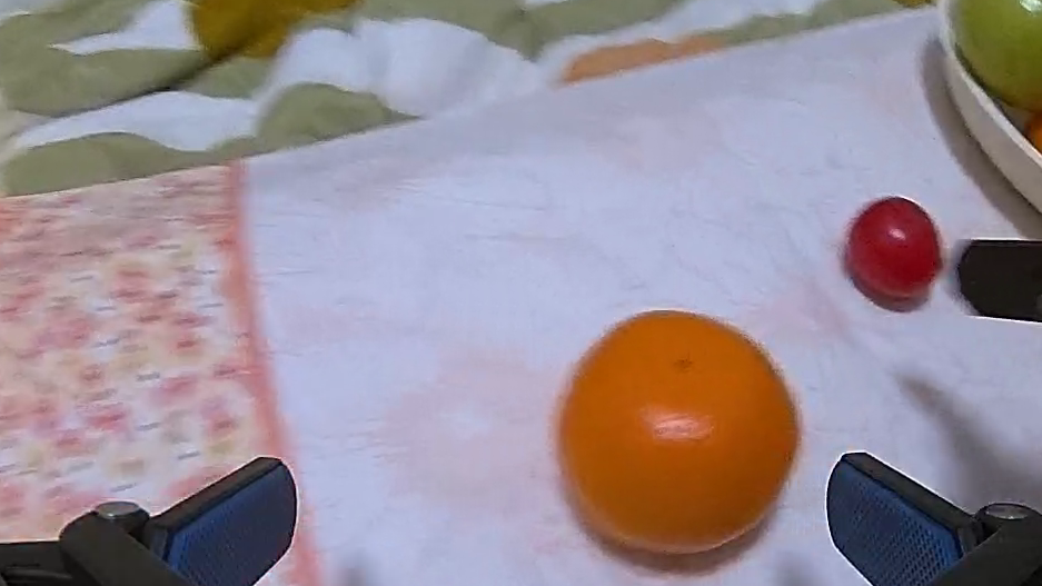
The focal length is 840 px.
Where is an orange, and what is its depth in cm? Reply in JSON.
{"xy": [678, 429], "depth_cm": 17.6}
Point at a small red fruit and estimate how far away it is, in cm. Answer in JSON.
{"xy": [892, 249], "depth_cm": 24.4}
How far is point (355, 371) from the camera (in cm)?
22.8
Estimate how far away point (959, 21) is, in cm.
27.5
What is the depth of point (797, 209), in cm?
27.7
